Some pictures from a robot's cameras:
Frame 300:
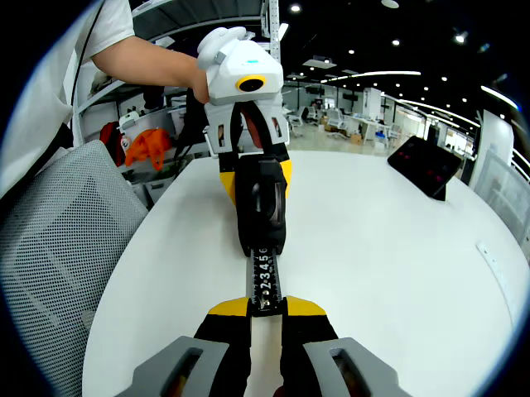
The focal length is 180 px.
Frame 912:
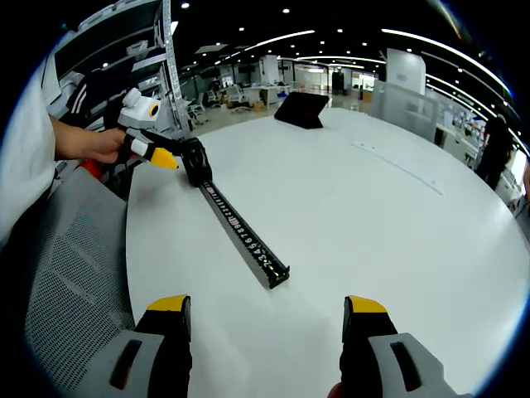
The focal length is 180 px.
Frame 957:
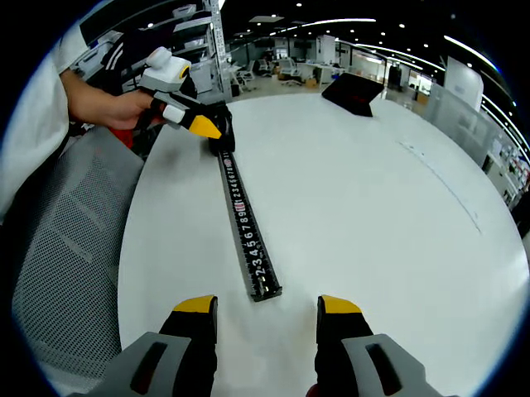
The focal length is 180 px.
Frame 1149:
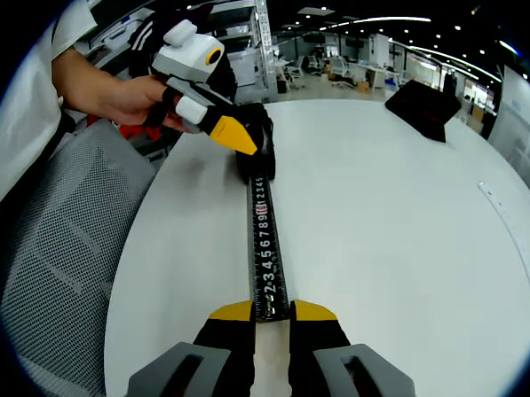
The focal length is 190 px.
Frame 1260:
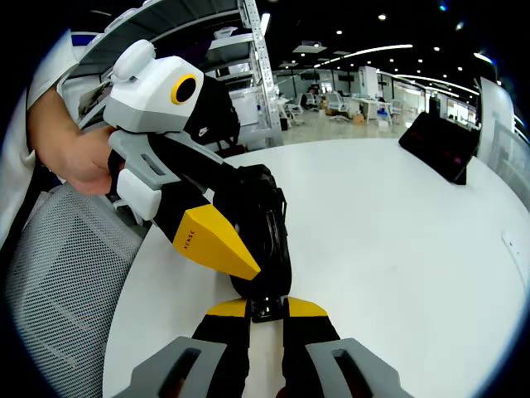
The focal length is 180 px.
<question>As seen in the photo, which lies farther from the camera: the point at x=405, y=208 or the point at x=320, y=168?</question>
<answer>My answer is the point at x=320, y=168.</answer>
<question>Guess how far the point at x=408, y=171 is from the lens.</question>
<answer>25 centimeters.</answer>
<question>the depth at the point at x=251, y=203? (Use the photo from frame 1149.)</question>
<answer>Approximately 19 centimeters.</answer>
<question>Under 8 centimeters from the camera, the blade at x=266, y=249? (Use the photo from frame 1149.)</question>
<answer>No</answer>
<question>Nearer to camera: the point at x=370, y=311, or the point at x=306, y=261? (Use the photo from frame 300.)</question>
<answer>The point at x=370, y=311 is closer to the camera.</answer>
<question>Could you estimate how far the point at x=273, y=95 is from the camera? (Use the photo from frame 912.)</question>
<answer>391 centimeters or so.</answer>
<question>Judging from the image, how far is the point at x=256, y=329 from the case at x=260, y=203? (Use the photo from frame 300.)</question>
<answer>I get 10 centimeters.</answer>
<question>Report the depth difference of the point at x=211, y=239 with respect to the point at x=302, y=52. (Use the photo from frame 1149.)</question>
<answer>Roughly -380 centimeters.</answer>
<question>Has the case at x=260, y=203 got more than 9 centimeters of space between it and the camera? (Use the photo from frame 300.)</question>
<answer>Yes</answer>
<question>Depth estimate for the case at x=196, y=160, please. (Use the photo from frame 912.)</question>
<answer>It's roughly 29 centimeters from the lens.</answer>
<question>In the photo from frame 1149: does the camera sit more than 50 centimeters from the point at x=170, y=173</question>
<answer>No</answer>
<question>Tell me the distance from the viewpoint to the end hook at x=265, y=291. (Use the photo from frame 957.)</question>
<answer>Somewhere near 13 centimeters.</answer>
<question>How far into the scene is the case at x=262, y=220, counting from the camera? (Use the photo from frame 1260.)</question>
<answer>I'd estimate 11 centimeters.</answer>
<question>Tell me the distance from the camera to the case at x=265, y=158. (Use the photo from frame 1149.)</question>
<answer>The depth is 21 centimeters.</answer>
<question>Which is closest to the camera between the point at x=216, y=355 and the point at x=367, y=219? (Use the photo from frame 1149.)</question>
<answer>The point at x=216, y=355 is closest.</answer>
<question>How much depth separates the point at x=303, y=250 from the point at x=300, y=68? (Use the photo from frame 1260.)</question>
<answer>It's 384 centimeters deeper.</answer>
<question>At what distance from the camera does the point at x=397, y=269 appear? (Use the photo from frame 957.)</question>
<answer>14 centimeters.</answer>
